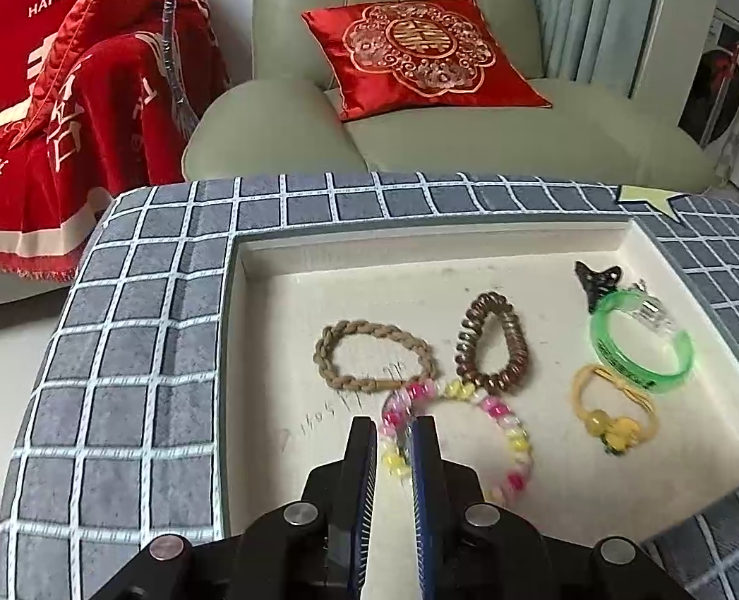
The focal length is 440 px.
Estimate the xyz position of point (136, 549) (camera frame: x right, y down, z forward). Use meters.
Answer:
(-0.108, 0.110, 0.153)

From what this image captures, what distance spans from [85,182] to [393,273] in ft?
2.155

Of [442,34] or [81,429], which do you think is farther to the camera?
[442,34]

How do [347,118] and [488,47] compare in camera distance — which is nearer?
[347,118]

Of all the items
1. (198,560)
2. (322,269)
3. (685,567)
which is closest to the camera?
(198,560)

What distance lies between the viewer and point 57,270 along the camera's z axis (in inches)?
27.37

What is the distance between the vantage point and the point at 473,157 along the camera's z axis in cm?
61.2

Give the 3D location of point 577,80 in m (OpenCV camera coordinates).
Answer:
(0.576, -0.631, 1.022)

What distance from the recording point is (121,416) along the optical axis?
0.196 m

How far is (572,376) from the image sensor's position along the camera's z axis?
221 mm

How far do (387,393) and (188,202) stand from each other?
0.237m

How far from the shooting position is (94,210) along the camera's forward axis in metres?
0.672

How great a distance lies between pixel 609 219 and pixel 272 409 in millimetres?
268

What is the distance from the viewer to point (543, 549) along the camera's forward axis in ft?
0.212

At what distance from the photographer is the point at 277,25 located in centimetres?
87.5

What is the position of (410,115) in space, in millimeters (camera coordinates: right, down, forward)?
(67, -320, 705)

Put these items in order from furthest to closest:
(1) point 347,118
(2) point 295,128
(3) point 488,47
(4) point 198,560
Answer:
(3) point 488,47 > (1) point 347,118 > (2) point 295,128 > (4) point 198,560

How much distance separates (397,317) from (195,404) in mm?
122

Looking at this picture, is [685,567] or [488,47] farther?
[488,47]

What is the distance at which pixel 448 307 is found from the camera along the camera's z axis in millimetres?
257

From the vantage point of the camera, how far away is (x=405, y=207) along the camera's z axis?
0.341 metres

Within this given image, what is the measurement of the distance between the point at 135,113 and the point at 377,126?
0.418 meters

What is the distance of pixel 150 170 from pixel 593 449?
0.762 m
